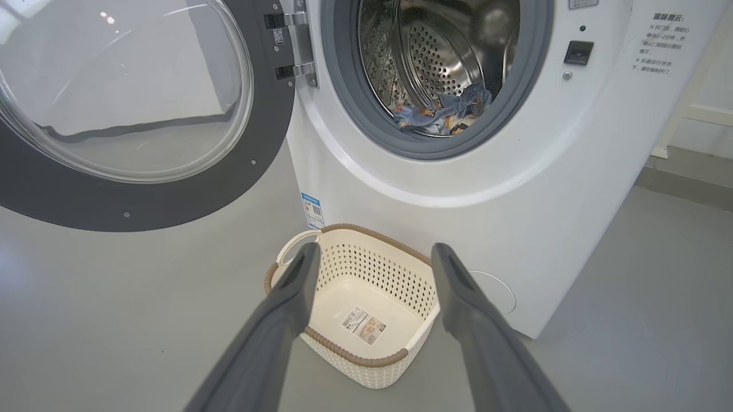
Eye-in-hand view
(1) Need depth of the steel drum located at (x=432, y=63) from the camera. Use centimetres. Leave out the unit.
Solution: 65.3
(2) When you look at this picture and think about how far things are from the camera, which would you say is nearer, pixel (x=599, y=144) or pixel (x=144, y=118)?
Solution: pixel (x=599, y=144)
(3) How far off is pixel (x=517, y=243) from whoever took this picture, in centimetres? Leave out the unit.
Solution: 39.4
